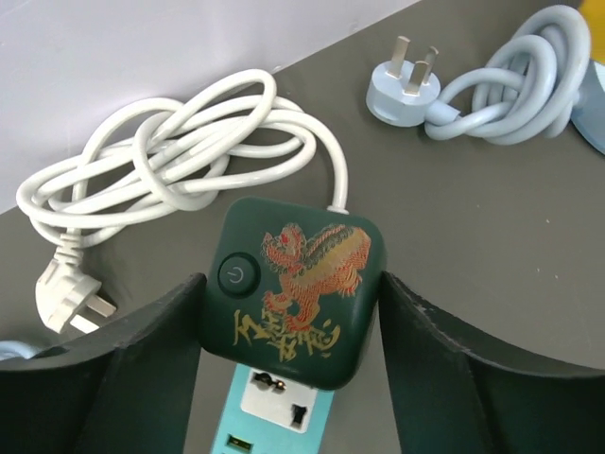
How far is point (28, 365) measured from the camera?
58 mm

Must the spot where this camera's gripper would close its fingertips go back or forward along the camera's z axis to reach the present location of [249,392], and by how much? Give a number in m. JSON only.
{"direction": "forward", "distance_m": 0.028}

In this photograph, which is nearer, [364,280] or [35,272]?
[364,280]

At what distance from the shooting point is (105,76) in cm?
18.4

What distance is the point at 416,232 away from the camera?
202 millimetres

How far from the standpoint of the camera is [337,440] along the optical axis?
19.5 centimetres

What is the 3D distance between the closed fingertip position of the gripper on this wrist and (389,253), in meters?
0.07

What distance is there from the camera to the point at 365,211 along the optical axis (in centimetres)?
20.9

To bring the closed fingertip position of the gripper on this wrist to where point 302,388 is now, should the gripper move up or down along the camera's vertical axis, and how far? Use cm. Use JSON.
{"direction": "down", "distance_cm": 5.4}

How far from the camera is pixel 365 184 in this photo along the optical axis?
21.1 centimetres

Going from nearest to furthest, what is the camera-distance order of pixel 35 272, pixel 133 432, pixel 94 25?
pixel 133 432, pixel 94 25, pixel 35 272

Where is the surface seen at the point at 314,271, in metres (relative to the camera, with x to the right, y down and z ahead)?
(0.004, 0.013, 0.115)

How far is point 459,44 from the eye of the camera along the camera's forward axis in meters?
0.21

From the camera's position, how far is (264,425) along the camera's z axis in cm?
17.3

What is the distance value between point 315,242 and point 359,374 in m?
0.11

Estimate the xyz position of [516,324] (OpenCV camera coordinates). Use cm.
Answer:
(10.9, 4.8, 18.6)

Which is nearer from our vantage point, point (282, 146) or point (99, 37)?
point (99, 37)

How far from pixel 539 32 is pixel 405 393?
17.2 centimetres

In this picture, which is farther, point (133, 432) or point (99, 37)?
point (99, 37)

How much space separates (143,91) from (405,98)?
14.2cm

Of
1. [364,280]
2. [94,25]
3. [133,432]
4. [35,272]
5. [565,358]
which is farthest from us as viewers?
[35,272]

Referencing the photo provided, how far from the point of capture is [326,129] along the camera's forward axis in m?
0.20

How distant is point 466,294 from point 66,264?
0.23 meters

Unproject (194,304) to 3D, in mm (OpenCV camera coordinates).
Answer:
(-35, 24, 119)

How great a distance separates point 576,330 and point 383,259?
0.13 m

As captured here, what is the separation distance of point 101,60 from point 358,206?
0.15m

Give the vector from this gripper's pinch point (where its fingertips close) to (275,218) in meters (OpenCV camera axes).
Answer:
(-0.005, -0.024, -0.027)
